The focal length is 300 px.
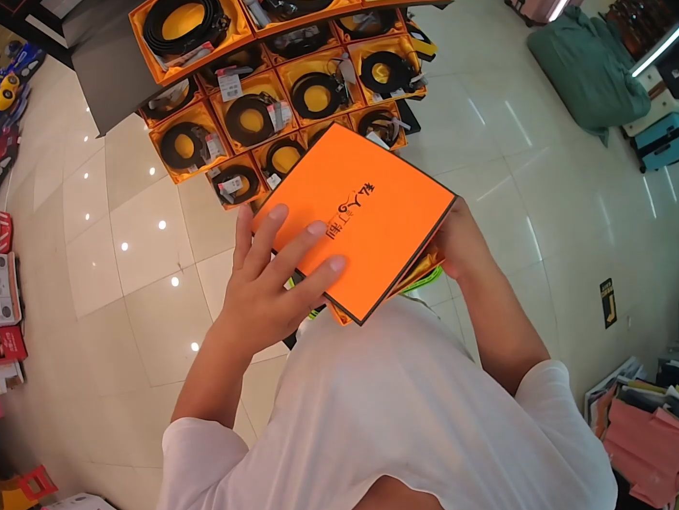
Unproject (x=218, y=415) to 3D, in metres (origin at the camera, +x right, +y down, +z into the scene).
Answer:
(-0.159, 0.214, 0.330)

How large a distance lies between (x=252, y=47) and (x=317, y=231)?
0.500 metres

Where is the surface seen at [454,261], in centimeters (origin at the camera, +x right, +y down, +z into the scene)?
(12.9, 0.5, 31.5)

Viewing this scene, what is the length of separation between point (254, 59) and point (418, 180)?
1.593ft

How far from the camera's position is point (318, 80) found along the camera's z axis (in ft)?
1.846

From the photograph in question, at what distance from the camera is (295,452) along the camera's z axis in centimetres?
21.4

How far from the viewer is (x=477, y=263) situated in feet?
0.989

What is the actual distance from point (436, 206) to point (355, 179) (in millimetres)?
80

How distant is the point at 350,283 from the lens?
0.258 m

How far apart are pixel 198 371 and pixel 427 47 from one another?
116.9 cm

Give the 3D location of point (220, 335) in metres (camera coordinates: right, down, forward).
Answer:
(-0.125, 0.084, 0.286)

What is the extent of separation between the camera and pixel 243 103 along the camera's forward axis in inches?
21.77

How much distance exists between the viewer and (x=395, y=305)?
0.402m

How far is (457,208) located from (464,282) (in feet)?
0.282

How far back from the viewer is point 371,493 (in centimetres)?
15.9

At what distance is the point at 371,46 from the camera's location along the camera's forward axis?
0.538 metres

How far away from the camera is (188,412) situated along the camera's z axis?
1.030ft
